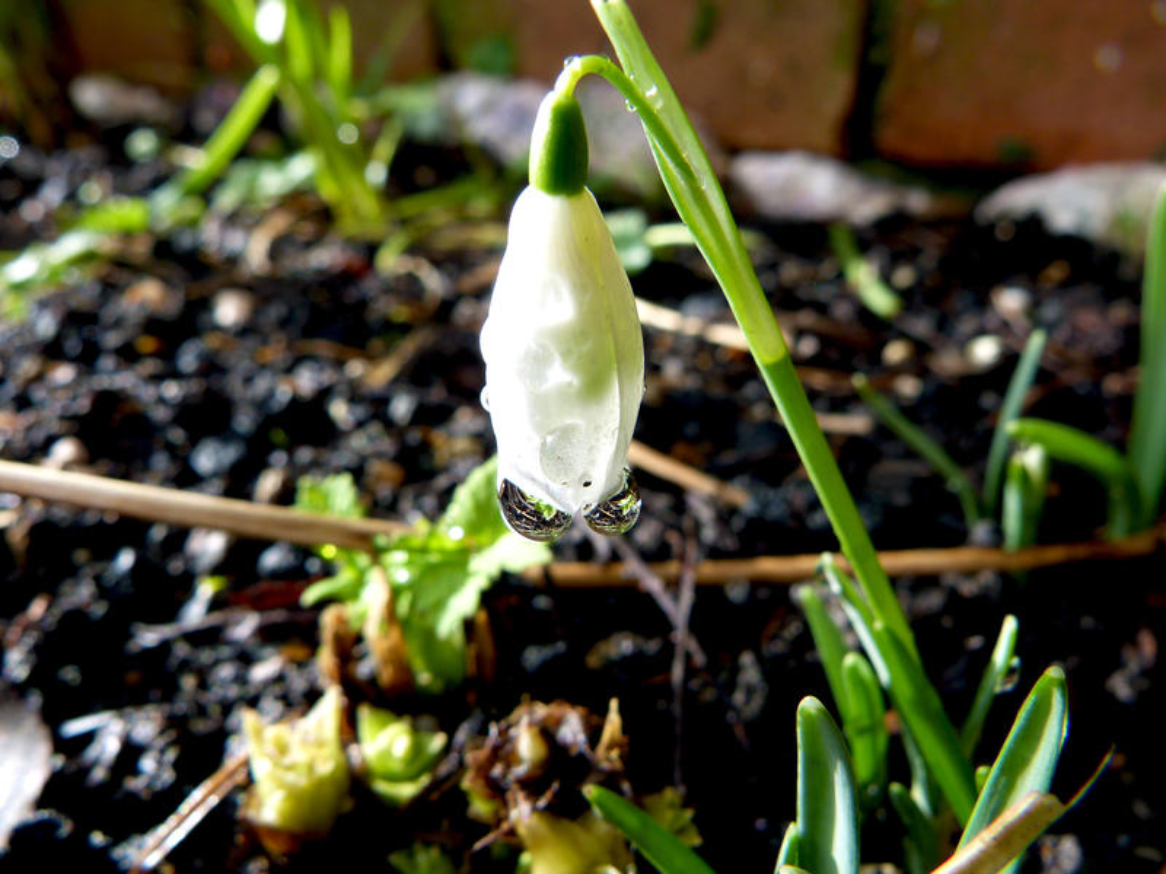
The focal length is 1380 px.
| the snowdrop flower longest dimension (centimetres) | 2.8 |
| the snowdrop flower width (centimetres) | 1.0 |
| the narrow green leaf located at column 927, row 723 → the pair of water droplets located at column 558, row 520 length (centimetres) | 3.2 |
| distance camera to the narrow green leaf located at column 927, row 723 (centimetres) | 10.1 |
